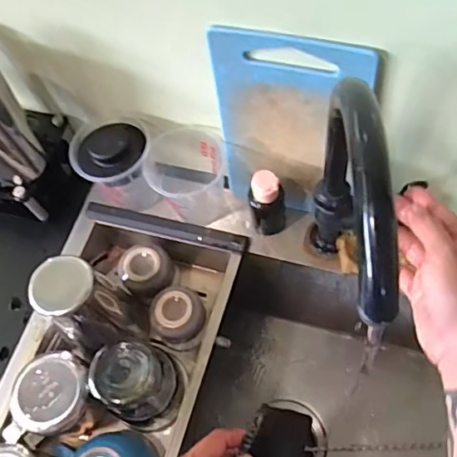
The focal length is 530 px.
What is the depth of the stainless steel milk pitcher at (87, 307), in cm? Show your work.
Edges: (54, 257), (140, 339)
True size ≈ 12.7 cm
Apparent size = √((140 - 54)² + (339 - 257)²) = 119 px
Depth = focal length · true size / apparent size = 530 · 12.7 / 119 = 56.6 cm
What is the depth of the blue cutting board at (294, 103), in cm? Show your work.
Edges: (296, 35), (296, 210)
True size ≈ 17.1 cm
Apparent size = 210 - 35 = 175 px
Depth = focal length · true size / apparent size = 530 · 17.1 / 175 = 51.8 cm
